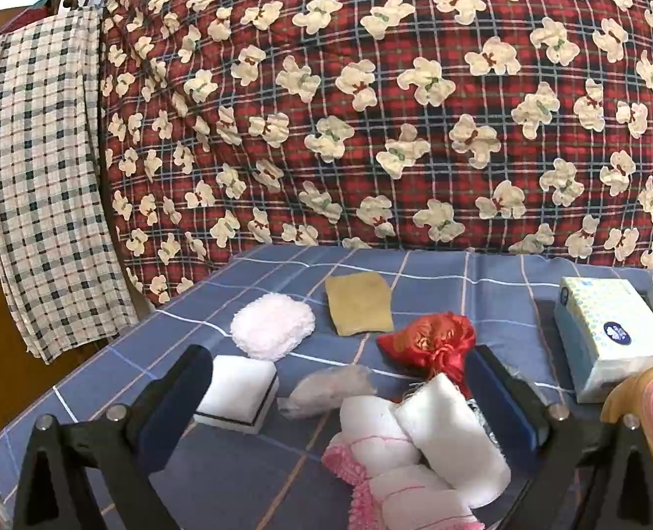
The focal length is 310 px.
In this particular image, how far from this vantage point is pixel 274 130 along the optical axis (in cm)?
44.3

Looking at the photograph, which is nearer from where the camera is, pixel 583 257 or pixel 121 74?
pixel 583 257

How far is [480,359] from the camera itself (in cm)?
9.4

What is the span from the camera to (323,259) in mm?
470

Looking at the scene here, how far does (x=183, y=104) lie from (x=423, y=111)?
457 mm

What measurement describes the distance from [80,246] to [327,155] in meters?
0.70

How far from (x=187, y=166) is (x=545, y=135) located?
26.47 inches

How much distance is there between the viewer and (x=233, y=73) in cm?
42.9

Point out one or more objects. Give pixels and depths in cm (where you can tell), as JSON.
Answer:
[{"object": "red pouch", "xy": [429, 342], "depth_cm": 19.9}, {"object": "clear plastic bag", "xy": [329, 391]}, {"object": "yellow cloth", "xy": [358, 302], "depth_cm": 27.7}, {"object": "white sponge block", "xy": [239, 391], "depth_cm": 19.9}, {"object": "blue checked tablecloth", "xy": [256, 492], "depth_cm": 14.3}]

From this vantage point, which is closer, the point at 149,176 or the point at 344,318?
the point at 344,318

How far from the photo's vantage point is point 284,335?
26.1cm

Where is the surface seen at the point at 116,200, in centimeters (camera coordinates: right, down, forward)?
(-56.4, -16.9, 65.7)

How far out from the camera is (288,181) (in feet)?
1.61

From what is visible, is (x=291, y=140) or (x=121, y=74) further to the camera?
(x=121, y=74)

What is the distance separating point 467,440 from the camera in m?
0.12

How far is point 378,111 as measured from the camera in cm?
37.6

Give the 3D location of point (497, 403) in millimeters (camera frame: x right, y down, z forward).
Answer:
(53, 43, 76)

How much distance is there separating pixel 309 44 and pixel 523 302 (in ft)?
1.49
